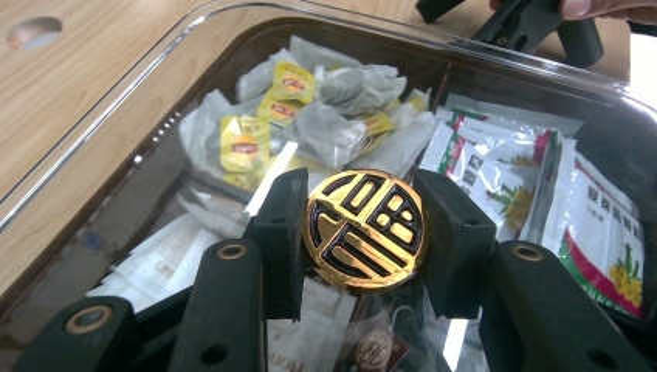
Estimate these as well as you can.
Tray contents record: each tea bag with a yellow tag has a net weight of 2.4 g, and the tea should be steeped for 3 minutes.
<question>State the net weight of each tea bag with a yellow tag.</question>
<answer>2.4 g</answer>
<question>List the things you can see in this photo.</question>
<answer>A round emblem, black gripper jaws, tea bags with yellow tags, white printed sachets, a clear tray with compartments, a wooden surface and part of a hand.</answer>
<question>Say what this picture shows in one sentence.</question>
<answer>A gripper is holding a round gold-and-black emblem over a compartment tray filled with tea bags and sachets.</answer>
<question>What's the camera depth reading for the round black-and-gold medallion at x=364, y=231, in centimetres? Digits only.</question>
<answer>9.3</answer>
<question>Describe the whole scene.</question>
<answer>A black gripper holds a round black-and-gold emblem above a see-through, divided tray on a wooden surface. The tray contains tea bags with yellow tags, white sachets with colorful printing and other packets. Part of a hand shows at the top right, next to some black parts.</answer>
